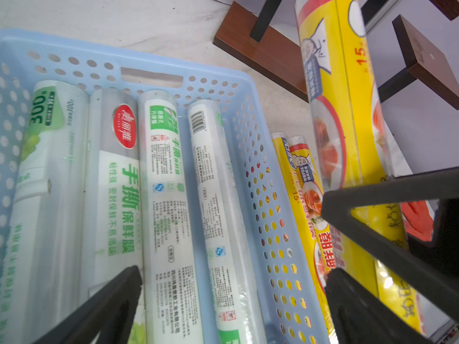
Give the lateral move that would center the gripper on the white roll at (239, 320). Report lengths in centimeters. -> right by 0.3 centimetres
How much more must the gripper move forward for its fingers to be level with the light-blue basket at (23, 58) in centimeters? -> 14.1 centimetres
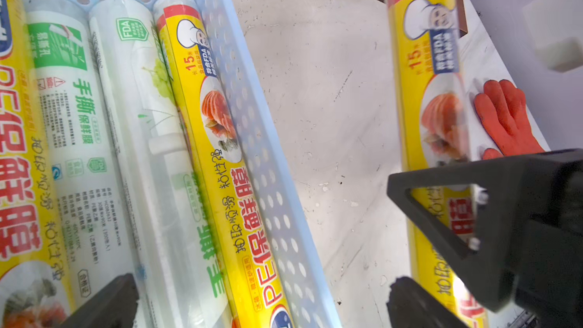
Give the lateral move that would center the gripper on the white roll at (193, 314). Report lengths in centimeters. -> left by 4.6 centimetres
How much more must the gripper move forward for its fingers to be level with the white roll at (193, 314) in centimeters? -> 3.8 centimetres
